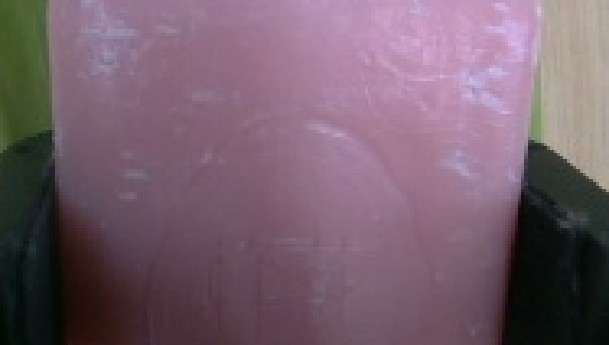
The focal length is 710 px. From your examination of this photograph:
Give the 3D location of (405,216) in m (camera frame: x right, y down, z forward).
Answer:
(0.010, 0.005, 0.075)

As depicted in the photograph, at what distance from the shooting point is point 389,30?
0.069 meters

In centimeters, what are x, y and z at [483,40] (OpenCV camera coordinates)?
(1.7, -1.3, 7.2)

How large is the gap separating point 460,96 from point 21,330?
50mm

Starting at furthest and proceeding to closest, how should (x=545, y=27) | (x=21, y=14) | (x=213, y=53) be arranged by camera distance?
(x=545, y=27), (x=21, y=14), (x=213, y=53)

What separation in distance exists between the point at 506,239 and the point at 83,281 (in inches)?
1.90

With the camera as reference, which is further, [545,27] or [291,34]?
[545,27]

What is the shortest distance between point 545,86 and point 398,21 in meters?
0.102

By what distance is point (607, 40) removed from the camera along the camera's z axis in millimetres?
161

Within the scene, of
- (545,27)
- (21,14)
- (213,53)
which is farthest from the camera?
(545,27)

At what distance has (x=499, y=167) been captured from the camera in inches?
3.08

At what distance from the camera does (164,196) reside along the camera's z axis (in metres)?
0.072

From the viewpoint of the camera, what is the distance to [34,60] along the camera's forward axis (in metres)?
0.102

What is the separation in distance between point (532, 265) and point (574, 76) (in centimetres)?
9.0

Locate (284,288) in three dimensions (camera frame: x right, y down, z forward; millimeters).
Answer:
(-2, 12, 74)

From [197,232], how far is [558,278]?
0.130 feet

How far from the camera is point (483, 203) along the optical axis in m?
0.079

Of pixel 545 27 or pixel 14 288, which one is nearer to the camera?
pixel 14 288

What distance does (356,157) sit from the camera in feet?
0.236

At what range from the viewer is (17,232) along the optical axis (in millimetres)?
70

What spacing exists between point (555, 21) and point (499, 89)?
93 millimetres

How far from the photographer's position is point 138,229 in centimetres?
7.3

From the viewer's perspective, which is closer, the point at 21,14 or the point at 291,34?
the point at 291,34
